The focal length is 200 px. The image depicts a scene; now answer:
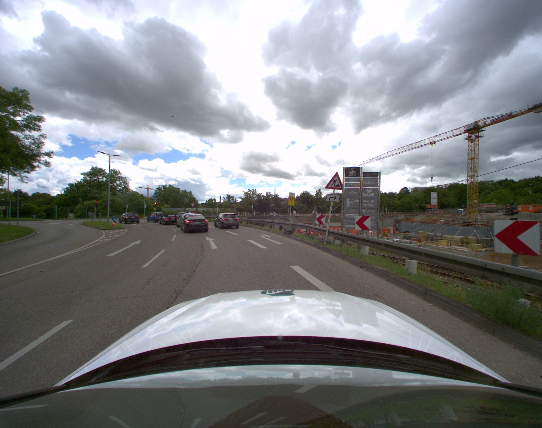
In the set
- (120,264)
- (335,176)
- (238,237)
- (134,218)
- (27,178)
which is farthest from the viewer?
(134,218)

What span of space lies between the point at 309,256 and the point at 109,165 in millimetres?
27241

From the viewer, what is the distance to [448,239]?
155 ft

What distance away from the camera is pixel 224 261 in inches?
261

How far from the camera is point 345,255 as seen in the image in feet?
21.2

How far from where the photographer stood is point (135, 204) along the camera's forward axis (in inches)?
2116

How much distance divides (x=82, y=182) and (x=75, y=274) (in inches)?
2707

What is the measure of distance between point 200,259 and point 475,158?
266 ft

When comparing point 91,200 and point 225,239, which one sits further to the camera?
point 91,200

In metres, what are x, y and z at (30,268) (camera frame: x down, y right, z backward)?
(1.64, -7.32, -6.09)

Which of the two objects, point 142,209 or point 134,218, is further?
point 142,209

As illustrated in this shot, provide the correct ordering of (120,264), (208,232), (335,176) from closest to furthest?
(120,264), (335,176), (208,232)

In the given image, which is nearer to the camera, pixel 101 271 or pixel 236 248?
pixel 101 271

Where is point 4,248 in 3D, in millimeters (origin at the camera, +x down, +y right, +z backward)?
(1761, -13488, -10133)

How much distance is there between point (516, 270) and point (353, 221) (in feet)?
124

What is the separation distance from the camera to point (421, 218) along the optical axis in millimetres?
73259

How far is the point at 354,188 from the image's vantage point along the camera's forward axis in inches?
331

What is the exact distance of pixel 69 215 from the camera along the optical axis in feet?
176

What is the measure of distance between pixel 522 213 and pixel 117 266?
93868 mm

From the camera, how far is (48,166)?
1493cm

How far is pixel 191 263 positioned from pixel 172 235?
9.13 metres

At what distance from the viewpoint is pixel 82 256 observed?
7.59 metres

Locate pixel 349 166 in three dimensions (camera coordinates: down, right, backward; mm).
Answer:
(-1891, 3097, -8464)
